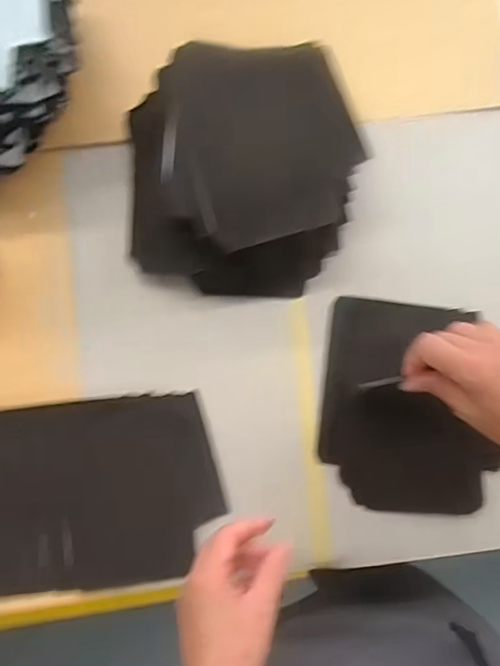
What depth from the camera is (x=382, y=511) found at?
1.667 feet

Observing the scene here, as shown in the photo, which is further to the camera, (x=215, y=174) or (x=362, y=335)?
(x=362, y=335)

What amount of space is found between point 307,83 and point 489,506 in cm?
43.7

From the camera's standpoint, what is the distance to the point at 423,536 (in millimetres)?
502

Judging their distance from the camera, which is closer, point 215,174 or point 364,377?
point 215,174

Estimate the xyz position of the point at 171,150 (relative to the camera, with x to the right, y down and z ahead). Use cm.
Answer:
(-7.1, -16.6, 48.5)

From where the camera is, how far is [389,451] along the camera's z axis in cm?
52.0

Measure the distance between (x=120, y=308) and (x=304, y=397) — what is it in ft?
0.671

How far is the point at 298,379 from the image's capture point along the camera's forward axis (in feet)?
1.723

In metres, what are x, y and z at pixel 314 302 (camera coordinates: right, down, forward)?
(0.065, -0.031, 0.535)

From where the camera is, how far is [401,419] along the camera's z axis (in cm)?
52.4

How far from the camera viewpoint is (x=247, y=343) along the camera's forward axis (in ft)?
1.730

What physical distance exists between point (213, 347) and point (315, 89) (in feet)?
0.854

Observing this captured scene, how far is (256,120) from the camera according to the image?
491 millimetres

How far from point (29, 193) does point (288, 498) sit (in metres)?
0.393

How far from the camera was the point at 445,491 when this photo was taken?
510mm

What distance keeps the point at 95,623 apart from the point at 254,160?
1354 millimetres

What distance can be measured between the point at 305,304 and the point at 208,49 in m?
0.249

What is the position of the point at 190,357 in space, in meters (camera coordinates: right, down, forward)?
(-0.059, 0.025, 0.526)

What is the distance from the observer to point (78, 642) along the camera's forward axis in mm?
1360
